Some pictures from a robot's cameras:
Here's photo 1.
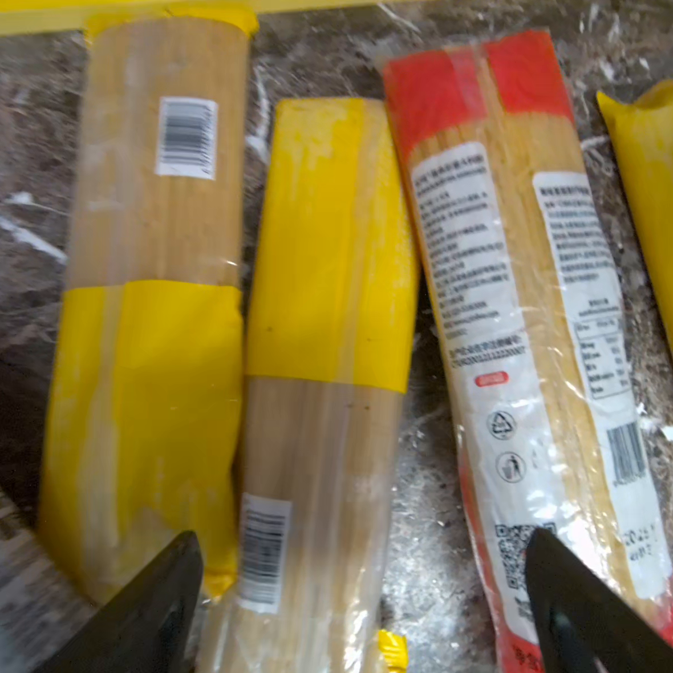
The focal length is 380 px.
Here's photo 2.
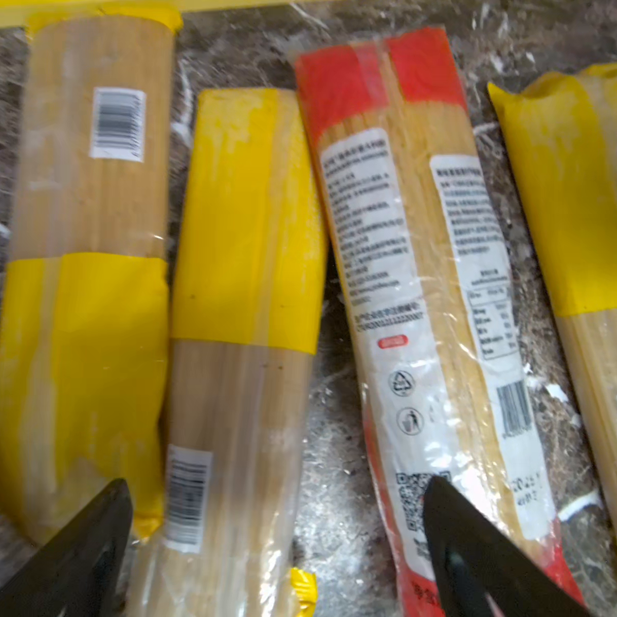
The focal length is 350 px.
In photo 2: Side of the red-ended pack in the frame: right.
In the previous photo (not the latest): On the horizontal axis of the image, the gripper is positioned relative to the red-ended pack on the left.
